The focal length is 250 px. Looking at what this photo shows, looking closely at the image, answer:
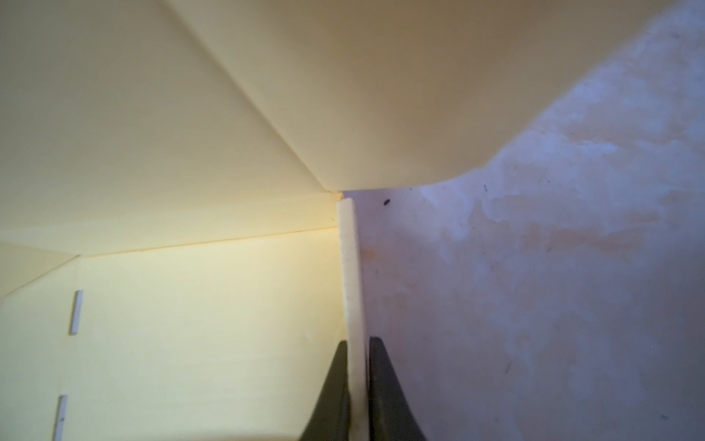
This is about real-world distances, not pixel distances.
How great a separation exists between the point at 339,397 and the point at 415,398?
0.055 meters

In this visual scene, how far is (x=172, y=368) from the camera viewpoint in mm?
120

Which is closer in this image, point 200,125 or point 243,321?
point 200,125

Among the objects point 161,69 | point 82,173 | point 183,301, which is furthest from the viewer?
point 183,301

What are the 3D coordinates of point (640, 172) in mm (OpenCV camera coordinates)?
(134, -19, 117)

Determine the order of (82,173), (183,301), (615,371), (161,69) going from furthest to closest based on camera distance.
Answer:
1. (183,301)
2. (615,371)
3. (82,173)
4. (161,69)

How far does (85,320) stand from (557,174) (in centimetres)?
24.6

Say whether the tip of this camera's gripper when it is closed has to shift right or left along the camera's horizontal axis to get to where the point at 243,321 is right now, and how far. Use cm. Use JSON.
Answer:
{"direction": "left", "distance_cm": 5.4}

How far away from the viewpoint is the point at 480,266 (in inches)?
4.49

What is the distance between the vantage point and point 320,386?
0.108 metres

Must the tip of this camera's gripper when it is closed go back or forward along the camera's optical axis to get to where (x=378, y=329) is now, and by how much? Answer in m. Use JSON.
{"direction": "forward", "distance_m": 0.018}

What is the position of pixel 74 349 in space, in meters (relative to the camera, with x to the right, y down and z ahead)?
(-0.141, 0.062, 0.123)

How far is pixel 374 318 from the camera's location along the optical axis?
0.371 feet

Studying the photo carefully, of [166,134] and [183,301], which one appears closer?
[166,134]

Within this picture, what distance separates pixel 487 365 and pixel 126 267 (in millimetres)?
183

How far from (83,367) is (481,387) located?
0.187 meters

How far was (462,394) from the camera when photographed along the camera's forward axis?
0.340ft

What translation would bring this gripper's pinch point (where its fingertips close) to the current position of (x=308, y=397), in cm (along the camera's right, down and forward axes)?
(-2.0, 2.5, 1.4)

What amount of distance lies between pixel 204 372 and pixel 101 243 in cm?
7.7

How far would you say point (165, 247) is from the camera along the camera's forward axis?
0.433ft

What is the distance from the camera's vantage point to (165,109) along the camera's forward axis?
0.046 meters

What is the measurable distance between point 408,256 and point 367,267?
2.0 cm

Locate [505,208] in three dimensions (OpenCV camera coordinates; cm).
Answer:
(7.1, -0.3, 11.9)

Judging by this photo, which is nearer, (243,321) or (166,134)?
(166,134)

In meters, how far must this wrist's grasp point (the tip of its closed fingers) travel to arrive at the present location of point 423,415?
0.041

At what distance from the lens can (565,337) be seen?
105 millimetres

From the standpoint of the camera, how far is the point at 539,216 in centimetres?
11.7
